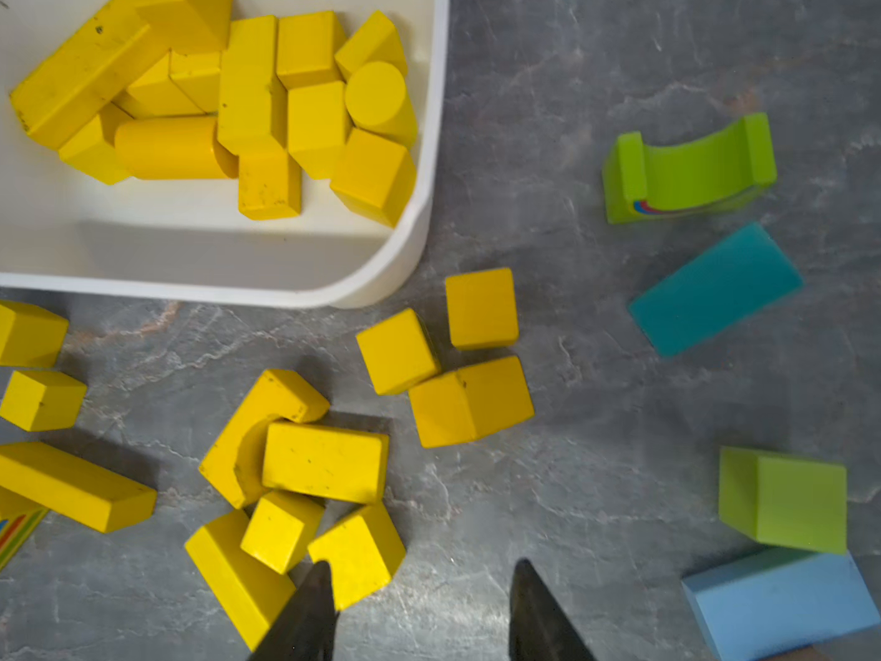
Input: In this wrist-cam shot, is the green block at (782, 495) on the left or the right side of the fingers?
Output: Right, that's it.
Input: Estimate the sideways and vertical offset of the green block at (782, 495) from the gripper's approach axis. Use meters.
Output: Go 0.137 meters right and 0.029 meters down.
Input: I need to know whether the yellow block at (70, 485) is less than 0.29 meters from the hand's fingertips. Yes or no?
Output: Yes
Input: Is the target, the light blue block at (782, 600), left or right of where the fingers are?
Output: For the light blue block at (782, 600), it's right.
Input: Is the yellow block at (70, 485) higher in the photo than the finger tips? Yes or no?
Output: Yes.
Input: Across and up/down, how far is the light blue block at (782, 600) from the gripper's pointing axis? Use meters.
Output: Shift 0.145 meters right and 0.071 meters down.
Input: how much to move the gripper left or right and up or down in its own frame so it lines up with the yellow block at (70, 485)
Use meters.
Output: Move 0.179 meters left and 0.067 meters down.
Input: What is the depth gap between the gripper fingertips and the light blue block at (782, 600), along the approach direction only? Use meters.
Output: 0.047 meters from the fingertips.
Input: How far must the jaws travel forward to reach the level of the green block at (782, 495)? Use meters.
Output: Approx. 0.057 meters.
